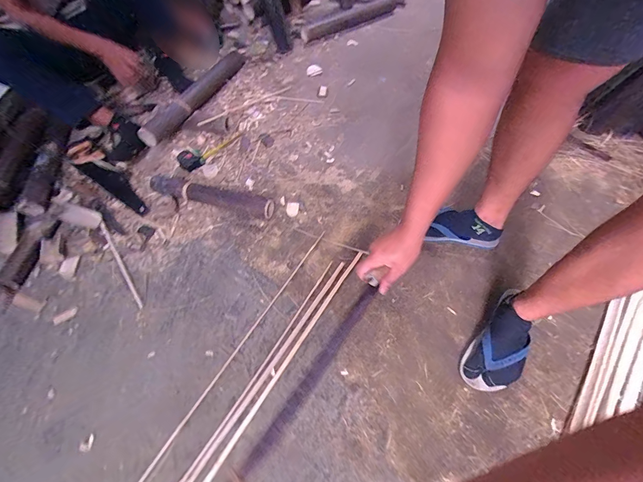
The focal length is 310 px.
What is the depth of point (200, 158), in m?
1.088
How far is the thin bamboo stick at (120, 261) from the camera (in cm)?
90.9
